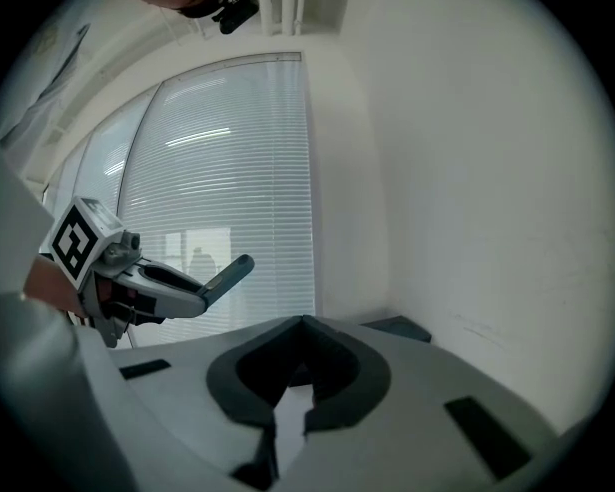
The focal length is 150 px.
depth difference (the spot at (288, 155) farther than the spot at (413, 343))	50.1 centimetres.
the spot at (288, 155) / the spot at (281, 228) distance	30.6 centimetres.
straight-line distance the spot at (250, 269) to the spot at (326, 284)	40.9 centimetres.
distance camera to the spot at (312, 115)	55.8 centimetres.
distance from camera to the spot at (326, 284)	54.9 centimetres.
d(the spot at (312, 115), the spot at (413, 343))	81.2 centimetres.
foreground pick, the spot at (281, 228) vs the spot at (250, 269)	The spot at (250, 269).
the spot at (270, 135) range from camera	55.5 centimetres.
